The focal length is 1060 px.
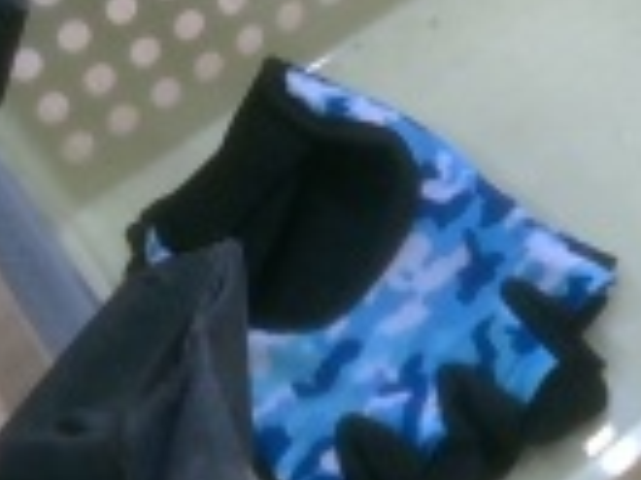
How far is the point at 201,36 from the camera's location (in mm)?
318

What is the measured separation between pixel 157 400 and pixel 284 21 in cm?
26.6

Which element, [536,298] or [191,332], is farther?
[536,298]

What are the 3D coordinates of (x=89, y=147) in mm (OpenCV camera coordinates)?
(-66, -27, 319)

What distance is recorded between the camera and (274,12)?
325 millimetres

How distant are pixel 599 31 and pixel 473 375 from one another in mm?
137

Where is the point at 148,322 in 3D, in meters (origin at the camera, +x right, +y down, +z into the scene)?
(-0.013, 0.006, 0.085)

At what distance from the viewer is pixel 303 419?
0.24 meters

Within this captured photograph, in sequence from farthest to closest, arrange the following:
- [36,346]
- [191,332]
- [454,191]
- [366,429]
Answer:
[36,346] → [454,191] → [366,429] → [191,332]

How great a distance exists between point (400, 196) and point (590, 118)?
79 mm

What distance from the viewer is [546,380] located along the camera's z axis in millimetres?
227

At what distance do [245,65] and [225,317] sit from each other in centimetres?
24.8

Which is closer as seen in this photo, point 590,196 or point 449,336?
point 449,336

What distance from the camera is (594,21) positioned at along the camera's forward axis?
0.32m

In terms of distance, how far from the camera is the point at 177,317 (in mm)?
84

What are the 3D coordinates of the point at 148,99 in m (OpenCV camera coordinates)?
(-0.050, -0.042, 0.320)

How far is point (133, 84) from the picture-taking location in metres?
0.32

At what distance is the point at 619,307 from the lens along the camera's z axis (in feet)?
0.85

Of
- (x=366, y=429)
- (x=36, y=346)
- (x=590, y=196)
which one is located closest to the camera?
(x=366, y=429)

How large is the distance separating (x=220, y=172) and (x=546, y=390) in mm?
100

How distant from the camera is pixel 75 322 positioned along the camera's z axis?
0.628 feet

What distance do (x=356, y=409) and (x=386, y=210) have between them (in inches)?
1.88

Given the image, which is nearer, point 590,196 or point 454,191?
point 454,191
